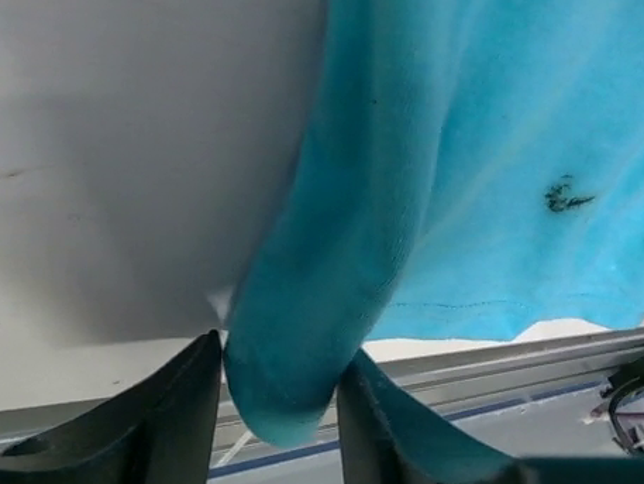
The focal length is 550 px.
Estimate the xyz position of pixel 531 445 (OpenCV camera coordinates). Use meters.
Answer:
(0.188, 0.182, 0.486)

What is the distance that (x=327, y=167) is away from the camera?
111 mm

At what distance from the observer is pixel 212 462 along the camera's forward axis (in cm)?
23.0

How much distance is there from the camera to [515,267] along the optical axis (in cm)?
17.0

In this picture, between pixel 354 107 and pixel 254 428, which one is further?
pixel 254 428

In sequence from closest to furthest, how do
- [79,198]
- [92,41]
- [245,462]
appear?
[92,41] < [79,198] < [245,462]

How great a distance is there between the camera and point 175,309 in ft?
0.449

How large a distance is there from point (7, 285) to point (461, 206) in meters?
0.103

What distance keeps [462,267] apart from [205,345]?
77 millimetres

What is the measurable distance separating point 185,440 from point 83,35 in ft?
0.233

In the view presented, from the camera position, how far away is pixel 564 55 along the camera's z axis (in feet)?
0.371

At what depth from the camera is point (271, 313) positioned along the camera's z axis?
12.8 cm

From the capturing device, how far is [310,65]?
96mm

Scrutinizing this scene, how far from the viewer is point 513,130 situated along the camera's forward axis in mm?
123

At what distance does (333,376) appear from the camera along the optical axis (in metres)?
0.130

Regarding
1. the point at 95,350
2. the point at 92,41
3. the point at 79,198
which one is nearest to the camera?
the point at 92,41

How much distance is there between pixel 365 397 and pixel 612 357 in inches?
12.36

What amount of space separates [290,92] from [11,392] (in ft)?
0.353

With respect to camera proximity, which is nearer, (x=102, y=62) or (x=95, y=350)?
(x=102, y=62)

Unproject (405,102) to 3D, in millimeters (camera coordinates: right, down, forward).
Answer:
(14, -24, 97)

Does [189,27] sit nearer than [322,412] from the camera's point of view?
Yes

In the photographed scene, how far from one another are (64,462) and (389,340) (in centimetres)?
15.4

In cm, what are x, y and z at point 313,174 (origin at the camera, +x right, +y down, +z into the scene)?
(-0.2, -1.3, 11.2)
